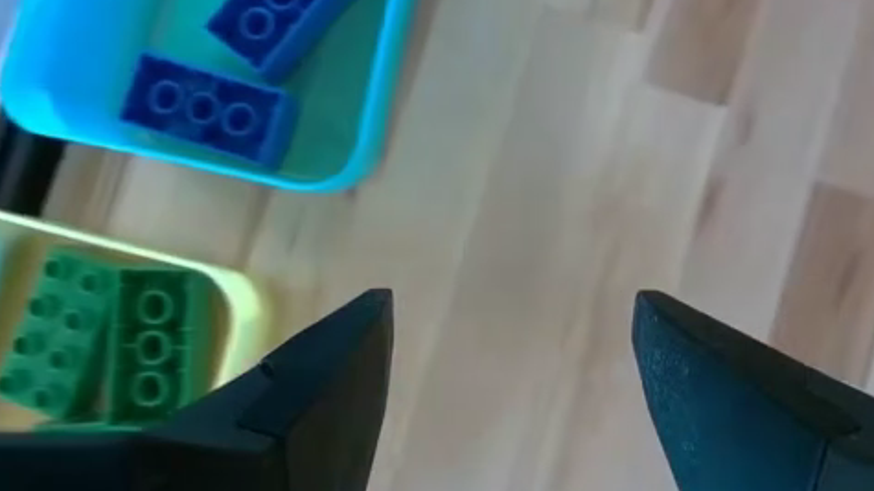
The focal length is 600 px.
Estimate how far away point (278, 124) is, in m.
0.24
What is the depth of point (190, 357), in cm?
23.3
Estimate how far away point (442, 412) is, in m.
0.25
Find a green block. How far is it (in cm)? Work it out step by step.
Position in the image: (50, 376)
Endpoints: (38, 410), (97, 261)
Size in the image = sqrt((97 - 38)**2 + (410 - 261)**2) = 160 px
True size ~ 6.3 cm
Distance from the camera = focal length * true size / size in the image = 600 * 6.3 / 160 = 23.6 cm
